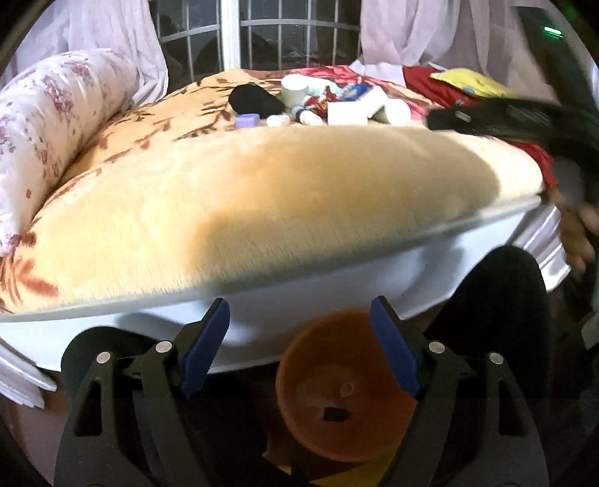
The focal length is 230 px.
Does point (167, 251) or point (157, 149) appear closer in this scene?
point (167, 251)

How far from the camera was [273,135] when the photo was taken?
0.20 meters

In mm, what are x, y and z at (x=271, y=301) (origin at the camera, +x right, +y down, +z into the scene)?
(-33, 65, 253)

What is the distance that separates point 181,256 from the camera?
138 millimetres

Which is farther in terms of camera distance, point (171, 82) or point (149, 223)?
point (171, 82)

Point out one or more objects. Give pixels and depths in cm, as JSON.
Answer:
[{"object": "orange bin", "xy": [346, 393], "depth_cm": 42.8}]

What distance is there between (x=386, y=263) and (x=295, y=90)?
276 mm

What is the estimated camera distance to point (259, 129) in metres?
0.23

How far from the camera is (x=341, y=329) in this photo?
37.0cm

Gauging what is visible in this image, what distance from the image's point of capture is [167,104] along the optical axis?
426 mm

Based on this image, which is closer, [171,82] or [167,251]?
[167,251]

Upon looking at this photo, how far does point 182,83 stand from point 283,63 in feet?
1.27

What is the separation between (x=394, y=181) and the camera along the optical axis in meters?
0.17

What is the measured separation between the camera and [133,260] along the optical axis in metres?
0.13

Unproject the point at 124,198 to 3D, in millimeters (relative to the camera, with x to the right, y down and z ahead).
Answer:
(-140, -36, 140)

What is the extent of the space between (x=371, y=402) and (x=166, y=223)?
51.9 cm

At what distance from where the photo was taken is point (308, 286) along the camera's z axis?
25.2cm

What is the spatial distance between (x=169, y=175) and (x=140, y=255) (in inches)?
2.86
